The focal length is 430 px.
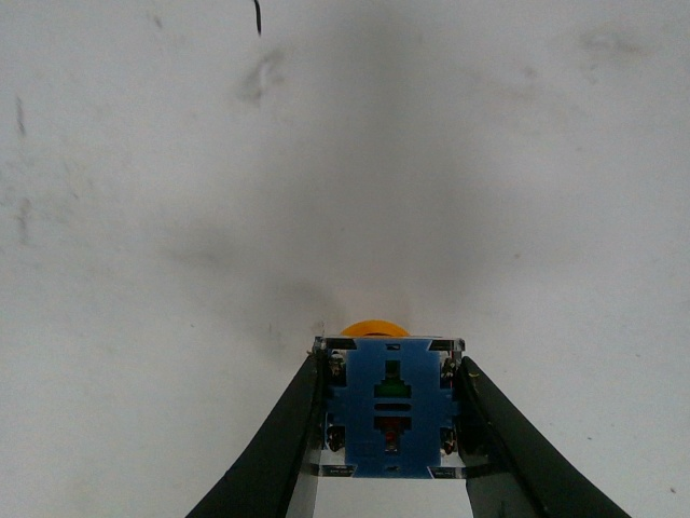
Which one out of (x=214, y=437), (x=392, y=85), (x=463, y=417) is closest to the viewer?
(x=463, y=417)

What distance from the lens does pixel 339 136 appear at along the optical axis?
20.8 cm

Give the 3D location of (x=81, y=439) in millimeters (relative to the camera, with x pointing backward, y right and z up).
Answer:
(-192, -119, -78)

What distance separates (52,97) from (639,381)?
1.023ft

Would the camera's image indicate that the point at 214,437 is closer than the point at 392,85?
Yes

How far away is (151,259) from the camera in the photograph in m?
0.202

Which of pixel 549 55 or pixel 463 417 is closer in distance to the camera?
pixel 463 417

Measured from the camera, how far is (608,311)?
19.7 cm

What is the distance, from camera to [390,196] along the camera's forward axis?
0.670 ft

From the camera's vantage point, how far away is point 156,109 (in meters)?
0.211

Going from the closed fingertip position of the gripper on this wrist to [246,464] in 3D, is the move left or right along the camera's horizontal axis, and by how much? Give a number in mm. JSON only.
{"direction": "left", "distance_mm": 24}

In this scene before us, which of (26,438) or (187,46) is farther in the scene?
(187,46)

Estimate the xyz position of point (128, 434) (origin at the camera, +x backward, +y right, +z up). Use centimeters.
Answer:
(-19.2, -9.7, -7.6)

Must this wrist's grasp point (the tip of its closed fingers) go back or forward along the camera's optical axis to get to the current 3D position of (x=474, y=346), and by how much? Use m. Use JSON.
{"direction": "forward", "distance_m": 0.094}

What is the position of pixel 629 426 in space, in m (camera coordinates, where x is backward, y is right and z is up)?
(-0.190, 0.127, -0.072)

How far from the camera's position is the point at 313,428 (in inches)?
3.11

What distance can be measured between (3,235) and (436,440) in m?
0.222

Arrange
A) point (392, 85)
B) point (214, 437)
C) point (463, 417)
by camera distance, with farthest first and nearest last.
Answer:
point (392, 85) > point (214, 437) > point (463, 417)

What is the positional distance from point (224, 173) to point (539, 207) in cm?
15.1

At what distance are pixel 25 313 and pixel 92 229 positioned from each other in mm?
49

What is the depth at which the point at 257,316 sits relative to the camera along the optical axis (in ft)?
0.649

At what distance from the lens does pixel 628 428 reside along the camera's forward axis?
0.190 meters

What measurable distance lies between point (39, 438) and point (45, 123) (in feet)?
0.492

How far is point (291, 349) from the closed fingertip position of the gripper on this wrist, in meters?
0.101

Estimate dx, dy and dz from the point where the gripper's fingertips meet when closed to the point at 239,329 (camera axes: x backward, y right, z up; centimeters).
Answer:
(-9.6, -5.7, -0.8)

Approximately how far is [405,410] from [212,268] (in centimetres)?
13.6

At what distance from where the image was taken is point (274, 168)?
207 mm
